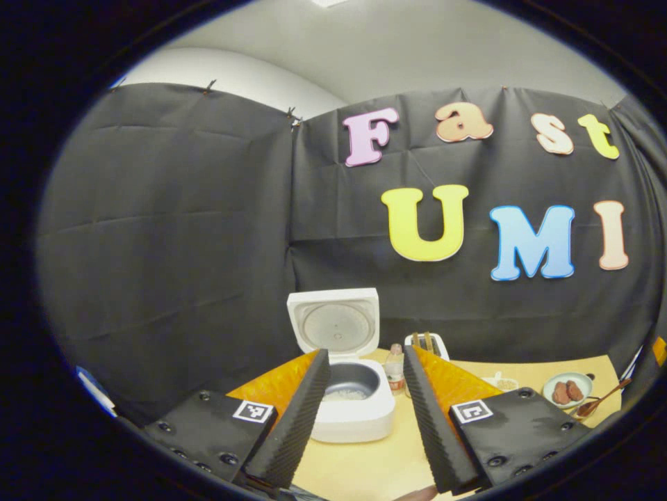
Operator: Calculate the distance from point (421, 271) to point (207, 151).
A: 1.144m
B: 2.102m
C: 0.622m
Robot: A: 1.144m
Operator: how far away is point (272, 123) from the camera in this shot
A: 1.577m
B: 1.100m
C: 2.263m
D: 3.247m
Robot: B: 1.100m
Operator: Looking at this photo, what's the depth of point (207, 151)?
A: 0.810m
B: 1.542m
C: 2.933m
D: 0.426m
Robot: A: 0.810m
